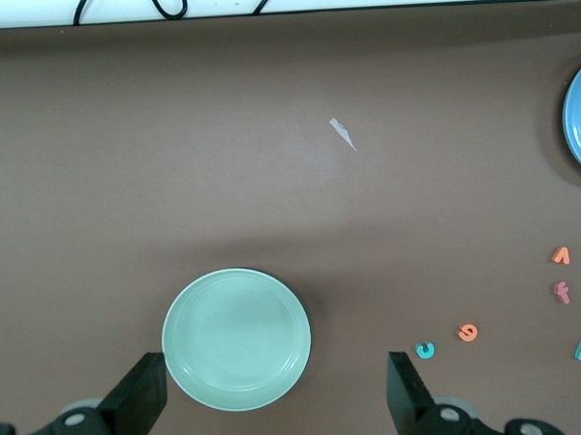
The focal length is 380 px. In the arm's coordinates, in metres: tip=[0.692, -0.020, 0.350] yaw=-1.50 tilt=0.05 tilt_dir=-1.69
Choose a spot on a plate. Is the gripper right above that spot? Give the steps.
Plate: at (236, 334)
Spot straight below the gripper: (282, 239)
Gap right in the picture ≈ -0.067 m
Gap up in the picture ≈ -0.131 m
Picture right, in the arm's axes = (cos(yaw), sin(yaw)) = (cos(-1.50), sin(-1.50)) = (0.071, -0.997)
Picture up, in the arm's axes = (-sin(yaw), cos(yaw)) = (0.997, 0.071)
Move = gap right * picture right + gap up * picture up = -0.067 * (0.071, -0.997) + (-0.131) * (0.997, 0.071) = (-0.135, 0.057) m
Target = tip + move = (0.692, -0.020) + (-0.135, 0.057) = (0.557, 0.037) m
Length of the move = sqrt((-0.135)^2 + 0.057^2) = 0.147 m
Lined up (within 0.02 m)? 0.147 >= 0.02, so no
